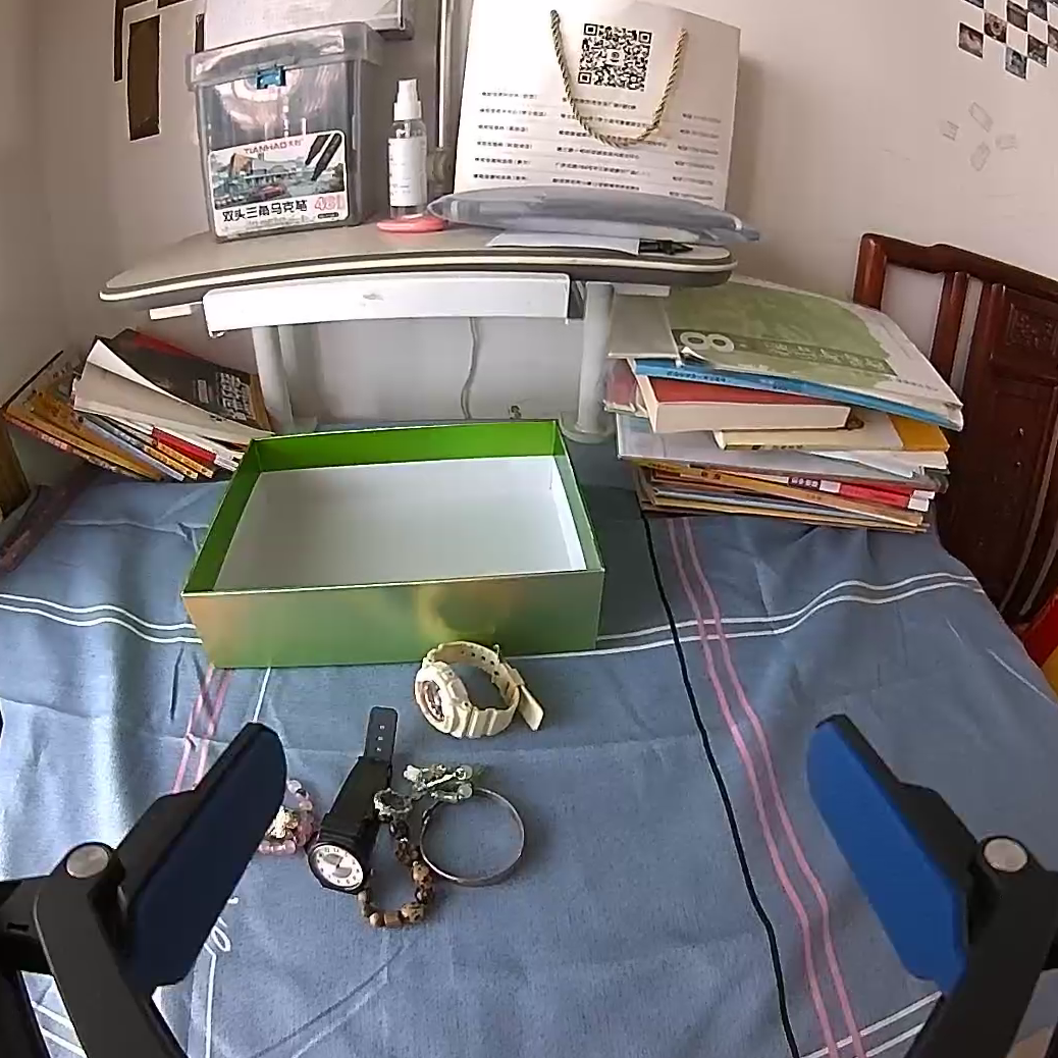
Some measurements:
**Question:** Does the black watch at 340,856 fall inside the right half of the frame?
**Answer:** No

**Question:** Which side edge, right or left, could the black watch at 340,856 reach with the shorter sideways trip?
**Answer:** Left

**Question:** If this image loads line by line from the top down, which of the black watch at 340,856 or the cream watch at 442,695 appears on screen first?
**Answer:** The cream watch

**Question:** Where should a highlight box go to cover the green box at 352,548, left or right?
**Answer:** Left

